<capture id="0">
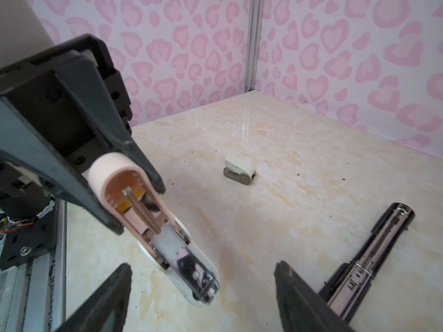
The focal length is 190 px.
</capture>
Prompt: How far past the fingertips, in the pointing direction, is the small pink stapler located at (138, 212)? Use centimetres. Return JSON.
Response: {"result_cm": 1.9}

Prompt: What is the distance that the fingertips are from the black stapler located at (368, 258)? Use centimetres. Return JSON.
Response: {"result_cm": 25.4}

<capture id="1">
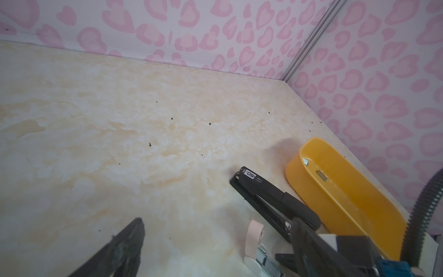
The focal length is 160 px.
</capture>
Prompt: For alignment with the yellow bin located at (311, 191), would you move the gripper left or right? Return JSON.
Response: {"result": "right"}

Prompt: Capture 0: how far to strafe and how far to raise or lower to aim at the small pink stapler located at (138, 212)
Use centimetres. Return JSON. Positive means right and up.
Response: {"right_cm": -3.3, "up_cm": 2.1}

